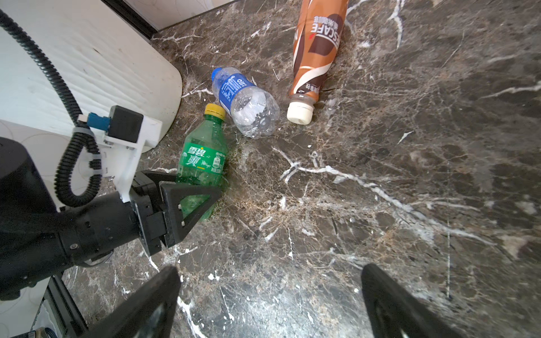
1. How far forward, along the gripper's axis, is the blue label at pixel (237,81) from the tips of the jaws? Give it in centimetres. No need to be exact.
For the fingertips to be even with the blue label at pixel (237,81), the arm must advance 22 centimeters.
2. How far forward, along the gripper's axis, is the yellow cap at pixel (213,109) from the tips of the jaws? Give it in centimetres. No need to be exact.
For the fingertips to be even with the yellow cap at pixel (213,109), the arm must advance 22 centimeters.
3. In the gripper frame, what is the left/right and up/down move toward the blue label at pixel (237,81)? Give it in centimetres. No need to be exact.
For the TCP to aim directly at the blue label at pixel (237,81), the required in-plane correction is 4 centimeters left and 7 centimeters up.
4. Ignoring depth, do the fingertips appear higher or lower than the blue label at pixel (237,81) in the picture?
In the picture, the fingertips appear lower than the blue label at pixel (237,81).
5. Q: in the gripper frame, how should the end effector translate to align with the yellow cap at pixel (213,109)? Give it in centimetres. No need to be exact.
The horizontal and vertical correction to target the yellow cap at pixel (213,109) is 8 centimeters left and 3 centimeters up.
